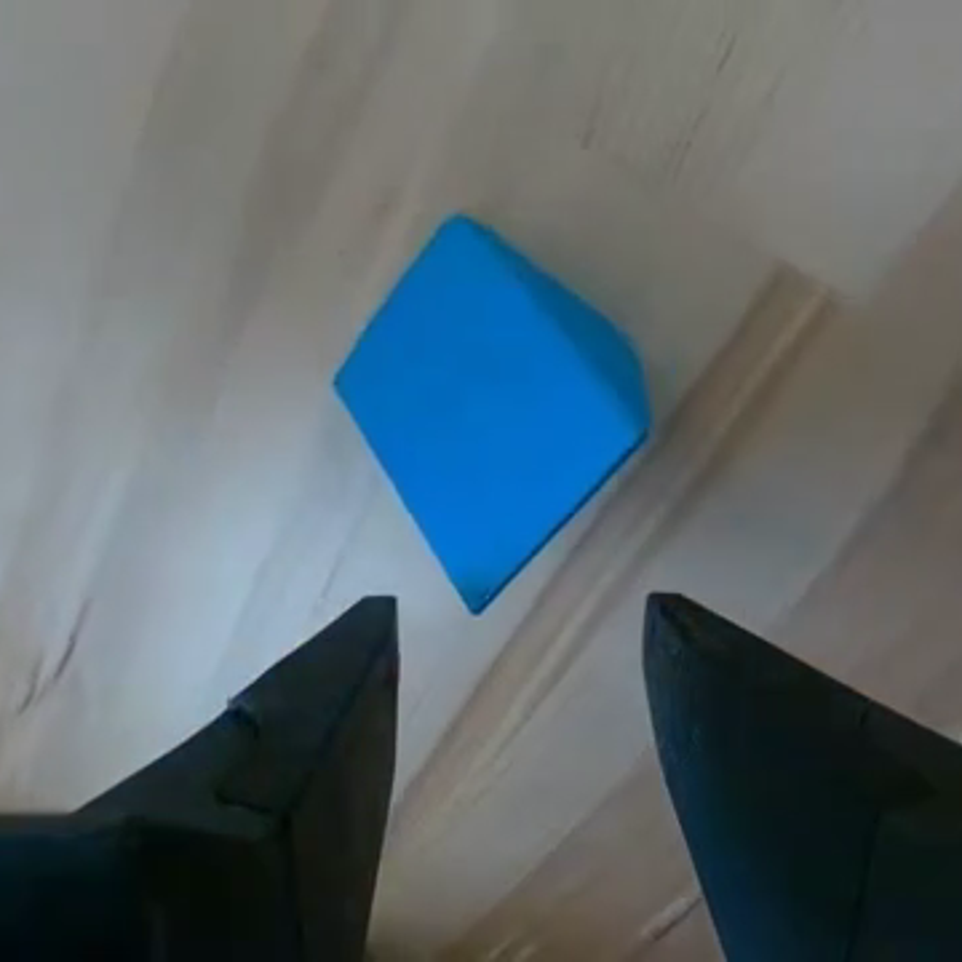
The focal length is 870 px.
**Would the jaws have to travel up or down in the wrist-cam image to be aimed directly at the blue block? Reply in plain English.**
Up, as the camera sees it.

